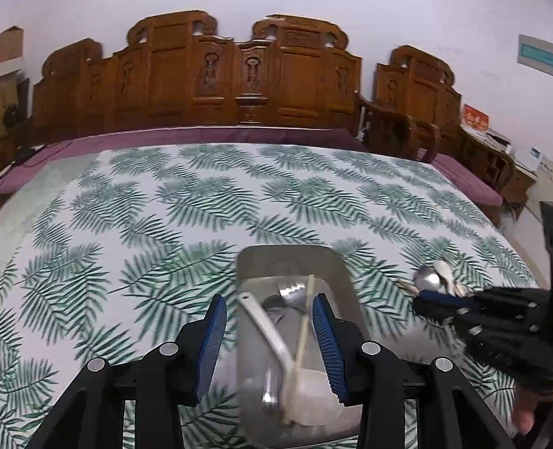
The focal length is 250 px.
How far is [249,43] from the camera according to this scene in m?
1.08

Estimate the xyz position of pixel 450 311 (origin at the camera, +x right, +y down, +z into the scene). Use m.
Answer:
(0.131, 0.063, 0.147)

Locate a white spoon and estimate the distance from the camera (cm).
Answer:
(271,338), 22.5 cm

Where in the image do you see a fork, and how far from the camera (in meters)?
(292, 288), 0.299 meters

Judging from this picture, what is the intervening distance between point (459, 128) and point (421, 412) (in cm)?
190.0

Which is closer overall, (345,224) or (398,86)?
(345,224)

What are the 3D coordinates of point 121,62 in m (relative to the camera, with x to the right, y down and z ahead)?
(-0.857, -0.925, 1.001)

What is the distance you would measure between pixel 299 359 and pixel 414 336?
0.499 ft

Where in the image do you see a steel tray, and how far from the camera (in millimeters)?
[285,256], 296 millimeters

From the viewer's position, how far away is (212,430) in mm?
162

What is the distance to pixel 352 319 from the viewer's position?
0.24 meters

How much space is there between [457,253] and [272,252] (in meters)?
0.38

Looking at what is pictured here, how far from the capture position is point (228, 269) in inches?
12.65

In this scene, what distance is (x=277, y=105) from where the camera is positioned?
48.32 inches

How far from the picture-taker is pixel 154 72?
41.96 inches

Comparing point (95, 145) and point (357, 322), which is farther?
point (95, 145)

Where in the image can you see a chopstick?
(306, 320)

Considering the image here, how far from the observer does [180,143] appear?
98.6cm

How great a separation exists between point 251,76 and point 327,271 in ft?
3.96

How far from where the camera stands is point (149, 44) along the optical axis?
3.245 ft

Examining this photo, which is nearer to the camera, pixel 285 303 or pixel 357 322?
pixel 357 322
